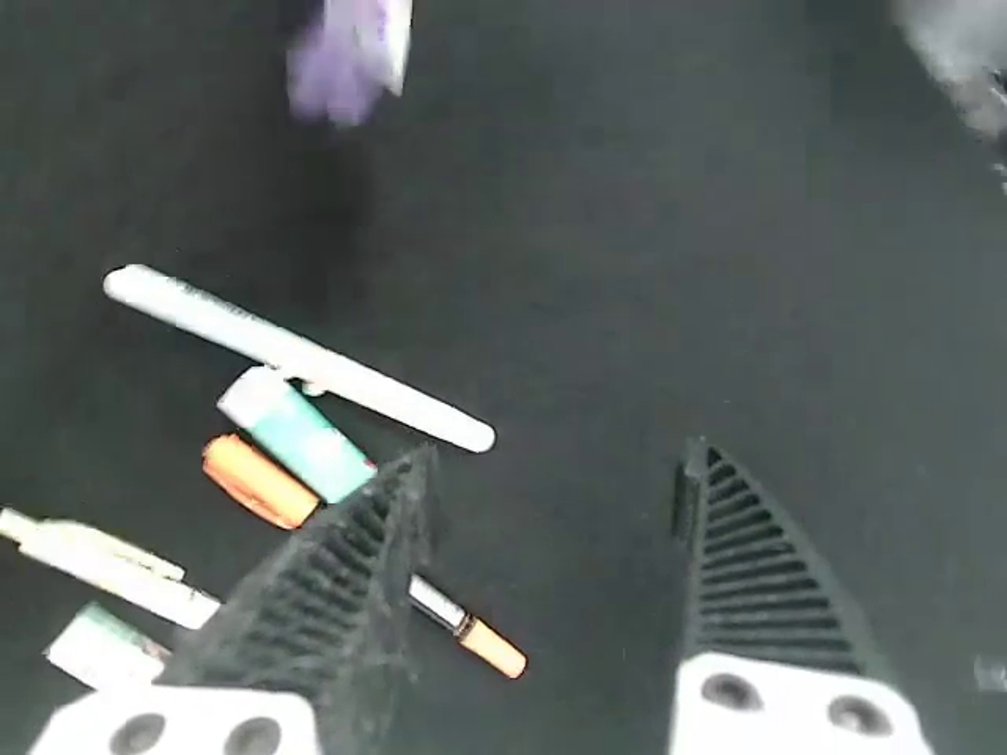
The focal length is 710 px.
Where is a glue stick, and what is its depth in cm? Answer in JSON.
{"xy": [295, 436], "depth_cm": 25.3}
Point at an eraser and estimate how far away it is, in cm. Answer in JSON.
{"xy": [104, 647], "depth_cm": 22.9}
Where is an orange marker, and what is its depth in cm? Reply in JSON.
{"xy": [260, 485], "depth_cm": 24.7}
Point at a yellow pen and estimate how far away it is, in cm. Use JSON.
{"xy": [93, 551], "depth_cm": 23.8}
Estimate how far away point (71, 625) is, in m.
0.230
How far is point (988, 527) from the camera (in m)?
0.357
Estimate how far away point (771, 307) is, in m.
0.325
